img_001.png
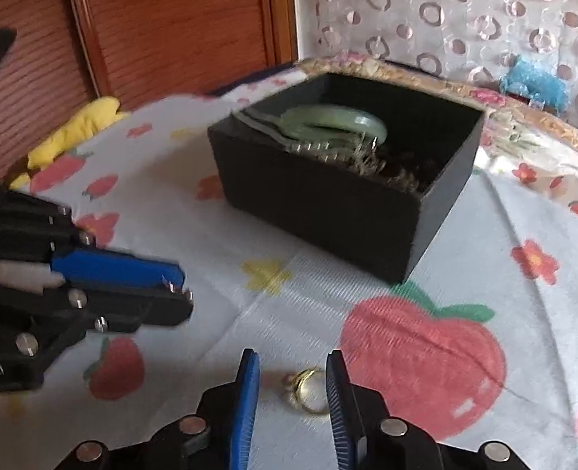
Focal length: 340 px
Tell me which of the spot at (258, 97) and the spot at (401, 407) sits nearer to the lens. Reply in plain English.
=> The spot at (401, 407).
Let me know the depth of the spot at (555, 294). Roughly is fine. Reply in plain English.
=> 15 cm.
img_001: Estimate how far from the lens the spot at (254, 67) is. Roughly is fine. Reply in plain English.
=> 120 cm, roughly.
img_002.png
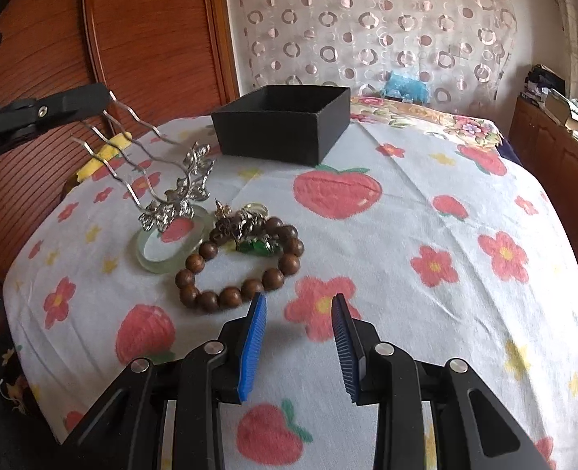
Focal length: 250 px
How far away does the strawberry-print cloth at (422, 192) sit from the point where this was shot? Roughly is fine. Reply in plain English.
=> Around 20 cm.
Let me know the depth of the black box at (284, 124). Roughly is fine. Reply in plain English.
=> 23 cm.
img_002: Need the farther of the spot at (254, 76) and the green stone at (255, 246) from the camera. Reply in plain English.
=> the spot at (254, 76)
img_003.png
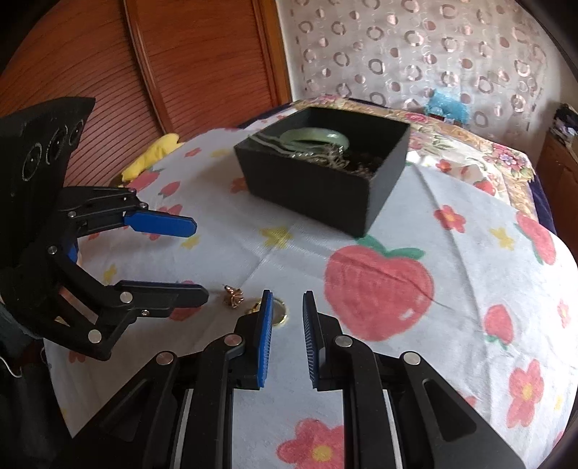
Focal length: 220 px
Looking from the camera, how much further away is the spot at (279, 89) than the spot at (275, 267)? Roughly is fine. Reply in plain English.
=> Approximately 97 cm.
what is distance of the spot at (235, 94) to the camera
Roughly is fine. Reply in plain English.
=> Around 92 cm.
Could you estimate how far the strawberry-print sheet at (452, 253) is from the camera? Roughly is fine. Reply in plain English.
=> Approximately 14 cm.
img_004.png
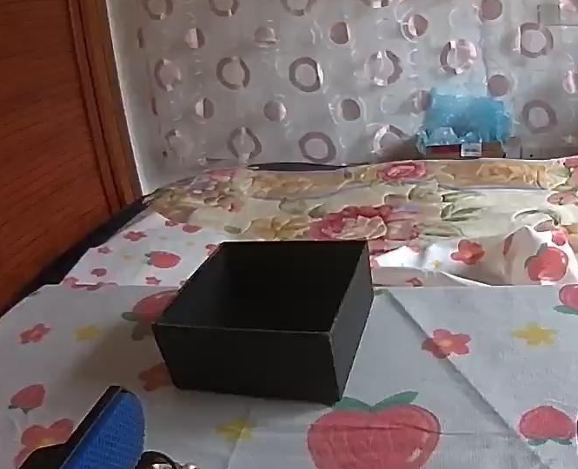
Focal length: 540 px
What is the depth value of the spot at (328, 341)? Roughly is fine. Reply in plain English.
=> The depth is 32 cm.
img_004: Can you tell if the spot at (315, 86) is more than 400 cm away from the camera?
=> No.
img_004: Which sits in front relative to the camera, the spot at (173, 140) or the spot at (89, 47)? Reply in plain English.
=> The spot at (89, 47).
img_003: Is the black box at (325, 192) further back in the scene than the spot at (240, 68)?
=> No.
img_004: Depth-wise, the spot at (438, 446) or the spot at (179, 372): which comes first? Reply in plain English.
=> The spot at (438, 446).
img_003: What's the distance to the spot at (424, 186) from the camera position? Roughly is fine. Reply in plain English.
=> Around 20 cm.
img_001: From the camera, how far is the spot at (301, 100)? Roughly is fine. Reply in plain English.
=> It's about 24 cm away.
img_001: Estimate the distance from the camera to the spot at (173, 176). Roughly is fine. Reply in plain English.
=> 26 cm from the camera.
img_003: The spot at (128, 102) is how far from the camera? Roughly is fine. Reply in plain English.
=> Depth: 55 cm.
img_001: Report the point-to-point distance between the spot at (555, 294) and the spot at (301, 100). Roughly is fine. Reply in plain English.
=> Roughly 21 cm.
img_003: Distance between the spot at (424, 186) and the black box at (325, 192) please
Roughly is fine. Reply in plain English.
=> Somewhere around 13 cm.
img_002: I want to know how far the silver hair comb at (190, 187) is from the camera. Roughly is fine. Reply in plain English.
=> Looks like 14 cm.
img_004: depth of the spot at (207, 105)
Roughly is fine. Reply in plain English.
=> Approximately 234 cm.
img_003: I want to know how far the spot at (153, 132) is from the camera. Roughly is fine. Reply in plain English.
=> I'd estimate 71 cm.
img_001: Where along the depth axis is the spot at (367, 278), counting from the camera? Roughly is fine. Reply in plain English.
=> About 17 cm from the camera.
